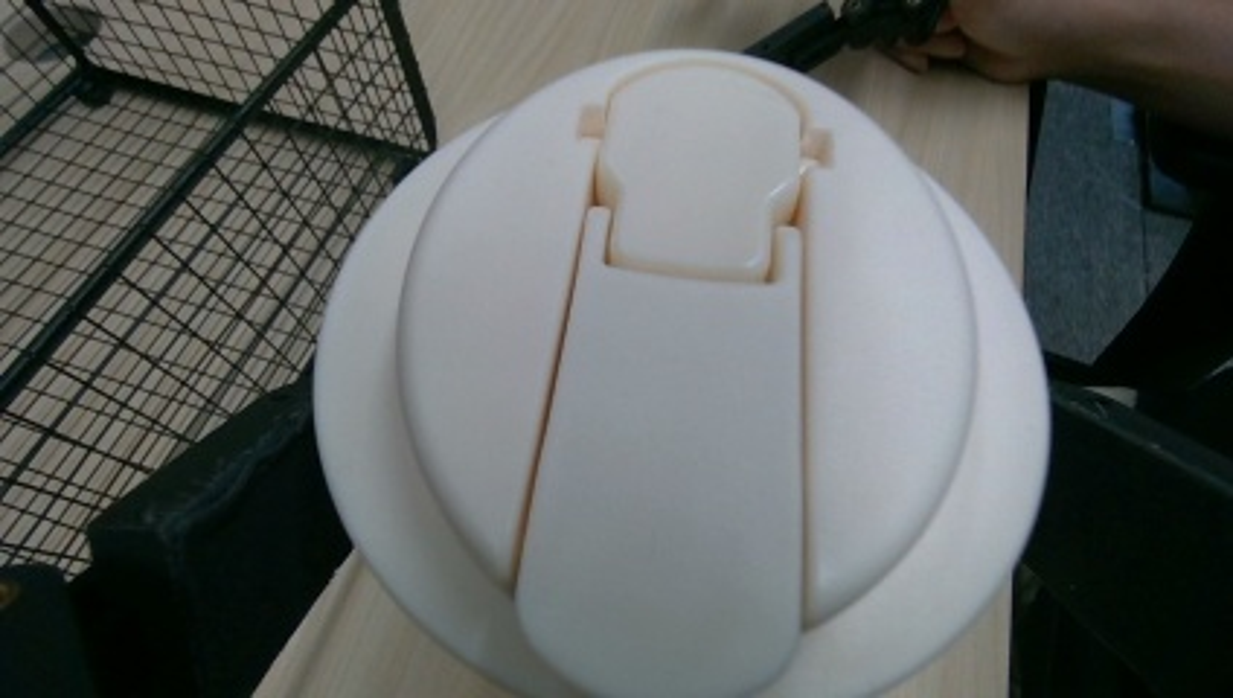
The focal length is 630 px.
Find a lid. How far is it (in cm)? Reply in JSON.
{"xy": [670, 458], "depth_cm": 5.1}
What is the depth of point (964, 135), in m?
0.31
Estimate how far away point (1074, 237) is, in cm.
108.1
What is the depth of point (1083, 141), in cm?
118.7
